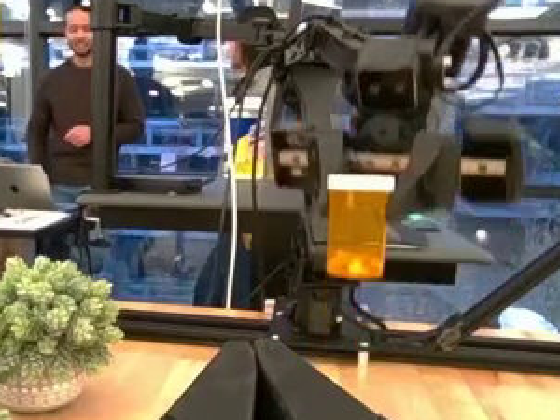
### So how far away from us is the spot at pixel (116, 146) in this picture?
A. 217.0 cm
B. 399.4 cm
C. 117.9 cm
C. 117.9 cm

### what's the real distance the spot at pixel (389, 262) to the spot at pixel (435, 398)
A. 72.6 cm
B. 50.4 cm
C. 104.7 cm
B. 50.4 cm

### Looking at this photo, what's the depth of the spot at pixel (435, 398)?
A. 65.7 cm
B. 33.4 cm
A. 65.7 cm

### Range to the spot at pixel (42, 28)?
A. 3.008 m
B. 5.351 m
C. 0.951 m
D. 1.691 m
A. 3.008 m

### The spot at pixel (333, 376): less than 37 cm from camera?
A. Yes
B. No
B. No

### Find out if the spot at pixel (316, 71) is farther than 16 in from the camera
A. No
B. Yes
B. Yes

